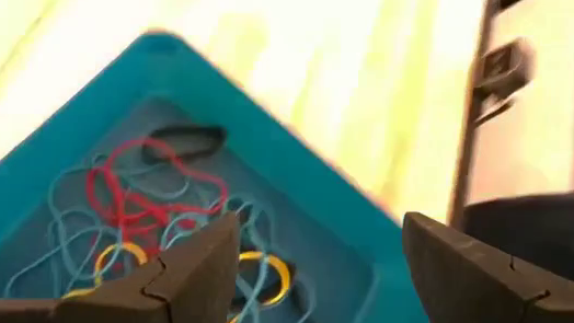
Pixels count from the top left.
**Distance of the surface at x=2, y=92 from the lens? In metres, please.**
0.220

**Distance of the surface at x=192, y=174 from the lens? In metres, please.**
0.252

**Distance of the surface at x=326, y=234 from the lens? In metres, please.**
0.288

